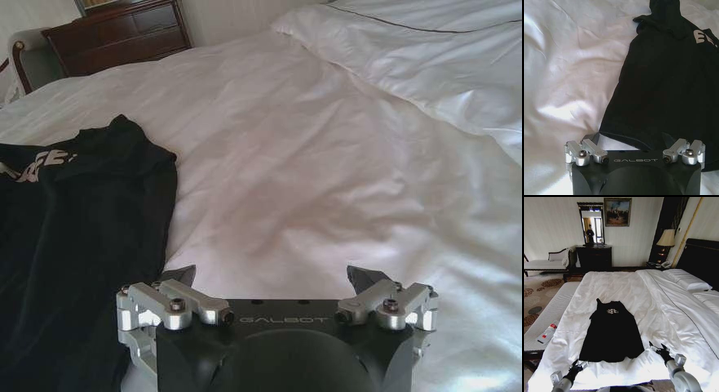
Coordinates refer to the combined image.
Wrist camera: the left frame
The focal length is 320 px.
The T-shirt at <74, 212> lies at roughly 422 mm from the camera.
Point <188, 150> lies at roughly 515 mm from the camera.
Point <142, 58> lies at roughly 2858 mm from the camera.
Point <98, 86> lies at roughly 1145 mm from the camera.
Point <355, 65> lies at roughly 650 mm from the camera.
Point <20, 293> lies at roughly 323 mm from the camera.
